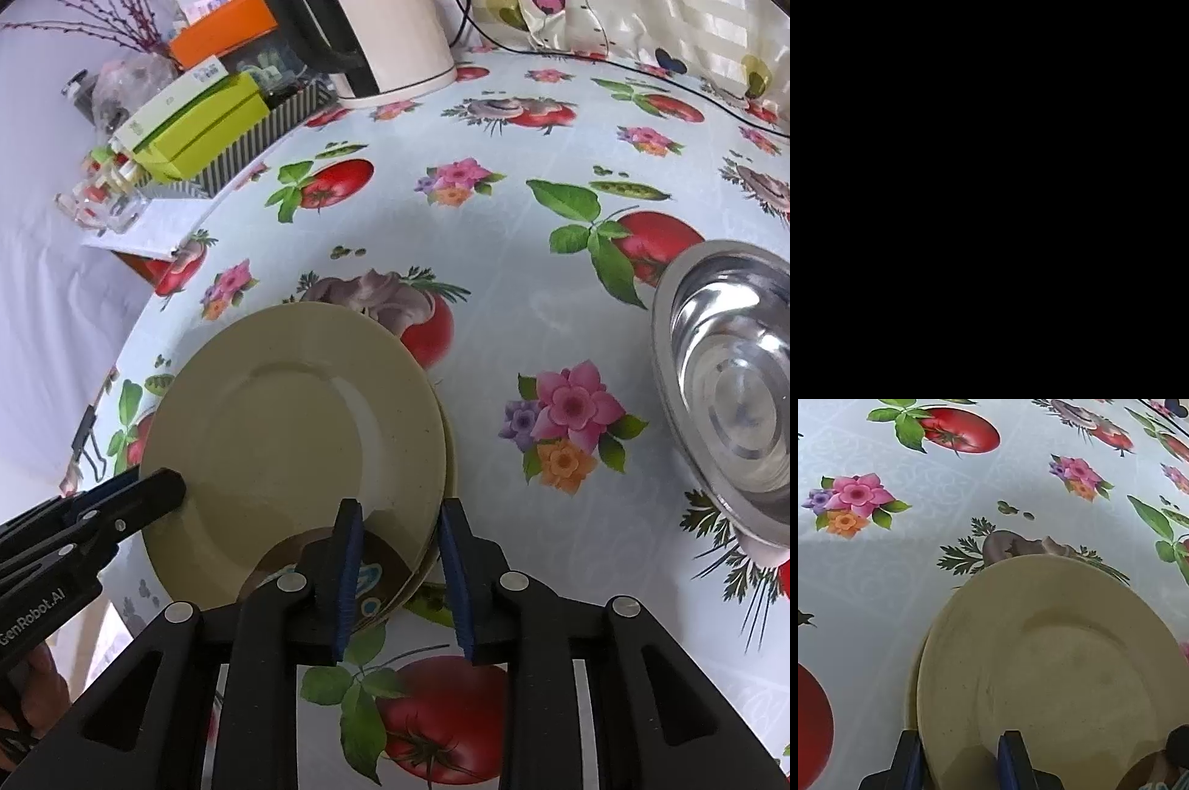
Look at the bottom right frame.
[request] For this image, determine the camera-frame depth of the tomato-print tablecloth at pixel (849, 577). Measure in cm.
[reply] 18.0 cm
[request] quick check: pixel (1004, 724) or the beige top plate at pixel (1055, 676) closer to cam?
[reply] pixel (1004, 724)
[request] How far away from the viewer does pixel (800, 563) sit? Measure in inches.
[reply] 6.9 in
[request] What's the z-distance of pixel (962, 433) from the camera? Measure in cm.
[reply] 28.1 cm
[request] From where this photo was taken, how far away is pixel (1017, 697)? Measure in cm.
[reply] 14.4 cm
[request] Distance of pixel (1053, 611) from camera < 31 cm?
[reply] yes
